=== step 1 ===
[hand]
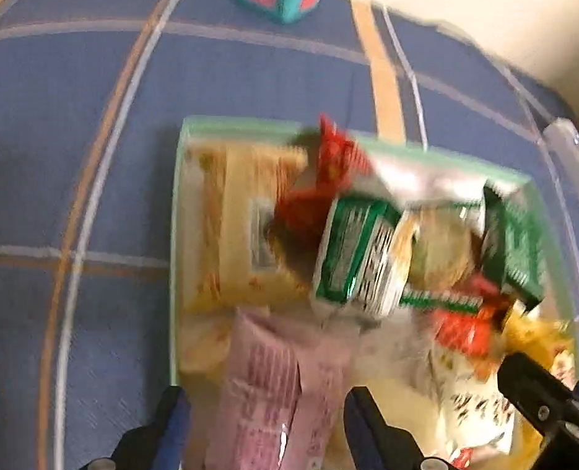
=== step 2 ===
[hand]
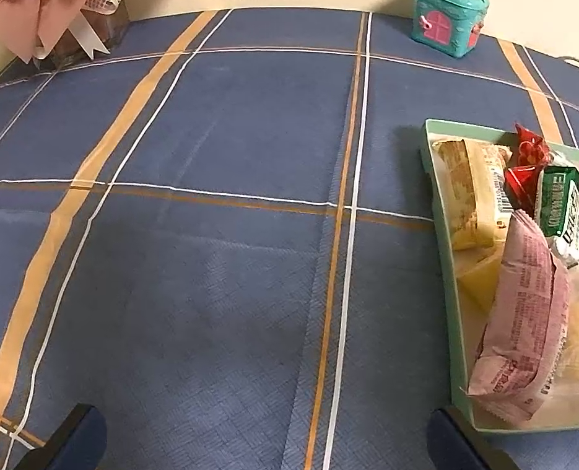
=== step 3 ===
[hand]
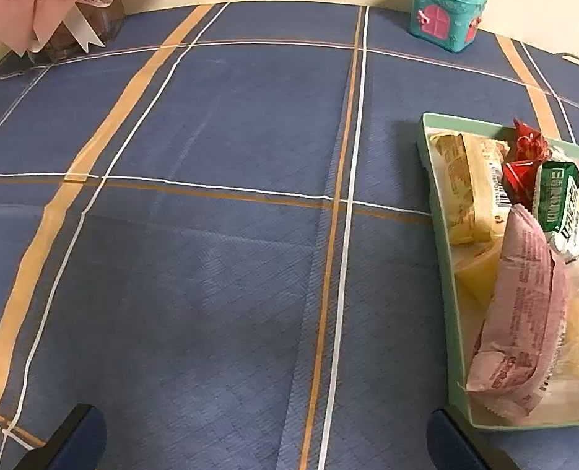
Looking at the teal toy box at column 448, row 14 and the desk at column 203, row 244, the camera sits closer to the desk.
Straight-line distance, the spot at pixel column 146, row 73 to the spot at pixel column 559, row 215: 415 mm.
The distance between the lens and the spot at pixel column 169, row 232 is 260 mm.
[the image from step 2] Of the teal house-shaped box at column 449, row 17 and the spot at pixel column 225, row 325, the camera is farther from the teal house-shaped box at column 449, row 17.
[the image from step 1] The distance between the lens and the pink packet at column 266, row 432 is 122 mm.
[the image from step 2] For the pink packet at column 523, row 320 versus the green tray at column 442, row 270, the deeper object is the green tray.
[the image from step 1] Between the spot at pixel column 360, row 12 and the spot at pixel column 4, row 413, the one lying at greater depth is the spot at pixel column 360, row 12.
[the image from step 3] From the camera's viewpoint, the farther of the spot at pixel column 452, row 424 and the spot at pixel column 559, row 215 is the spot at pixel column 559, row 215.
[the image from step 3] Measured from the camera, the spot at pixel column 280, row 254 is 247 mm away.
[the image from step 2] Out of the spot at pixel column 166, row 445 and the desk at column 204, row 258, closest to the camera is the spot at pixel column 166, row 445.
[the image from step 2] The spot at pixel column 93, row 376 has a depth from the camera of 207 mm.
